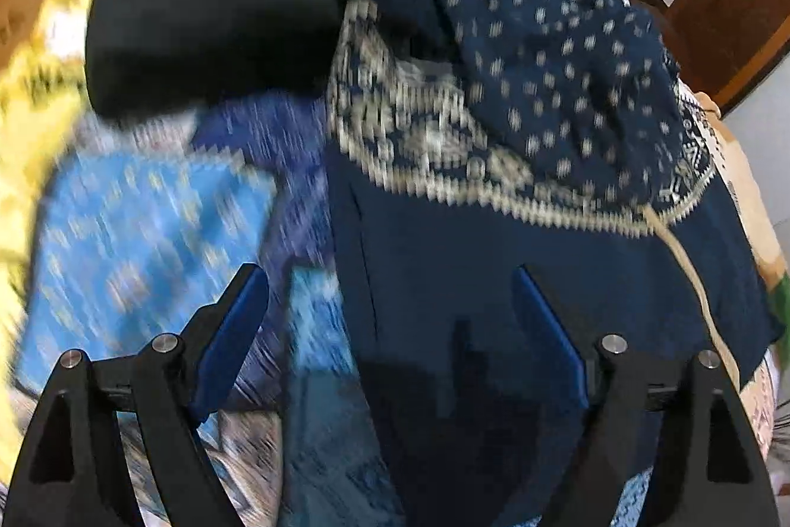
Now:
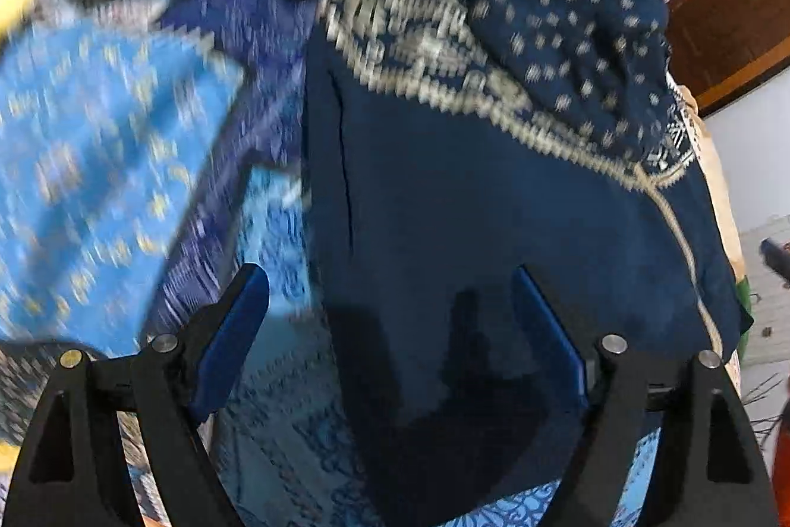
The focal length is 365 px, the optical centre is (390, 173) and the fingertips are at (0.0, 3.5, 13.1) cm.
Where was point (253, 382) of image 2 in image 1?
[313, 441]
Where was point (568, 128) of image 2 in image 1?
[571, 191]
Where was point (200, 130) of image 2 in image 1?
[245, 238]
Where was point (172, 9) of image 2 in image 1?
[201, 128]
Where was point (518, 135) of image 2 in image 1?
[519, 215]
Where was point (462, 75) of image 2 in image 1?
[465, 164]
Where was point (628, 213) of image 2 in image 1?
[635, 263]
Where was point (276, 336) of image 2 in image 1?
[327, 401]
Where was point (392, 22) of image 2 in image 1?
[398, 118]
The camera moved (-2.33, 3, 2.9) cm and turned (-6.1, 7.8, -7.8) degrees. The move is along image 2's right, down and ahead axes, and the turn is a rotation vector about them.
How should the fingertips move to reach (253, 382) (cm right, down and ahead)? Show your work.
Match in image 1: (313, 441)
Lens distortion: too large to triangulate
Estimated depth ~ 14.7 cm
Right of the camera ~ -6.6 cm
Down from the camera ~ 10.1 cm
Offset = (right, down, depth) - fingertips = (-6.6, 10.1, 14.7) - (0.0, 3.5, 13.1) = (-6.6, 6.6, 1.6) cm
Between the fingers? no
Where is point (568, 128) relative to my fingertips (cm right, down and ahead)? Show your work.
Match in image 1: (571, 191)
Lens distortion: significant, but it mostly cancels in the depth
With the camera's turn undone = (571, 191) rotated by (6.1, -7.8, 7.8) degrees = (511, 172)
Shift in x = 511 - 568 = -57 px
Pixels from centre = 511 - 390 = 121 px
Depth = (focal length * move right - pixels from centre * move ahead) / shift = (365 * (-2.33) - 121 * 2.9) / (-57) = (-850.45 - 350.9) / (-57) = -1201.35 / (-57) = 21.1 cm
Right of the camera ~ 11.3 cm
Down from the camera ~ -2.8 cm
Offset = (right, down, depth) - fingertips = (11.3, -2.8, 21.1) - (0.0, 3.5, 13.1) = (11.3, -6.3, 8.0) cm
Between the fingers? no
